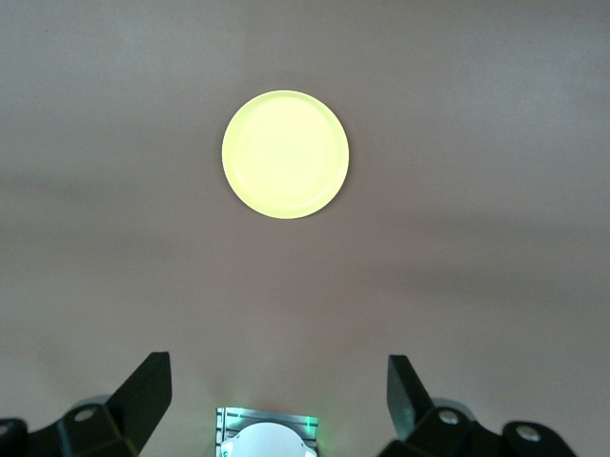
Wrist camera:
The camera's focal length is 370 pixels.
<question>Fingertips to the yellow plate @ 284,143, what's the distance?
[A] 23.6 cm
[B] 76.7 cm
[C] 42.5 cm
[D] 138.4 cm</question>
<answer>[C] 42.5 cm</answer>
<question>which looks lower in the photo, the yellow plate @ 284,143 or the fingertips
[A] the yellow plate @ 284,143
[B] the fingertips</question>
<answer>[B] the fingertips</answer>
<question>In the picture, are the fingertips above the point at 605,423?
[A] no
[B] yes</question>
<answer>[B] yes</answer>
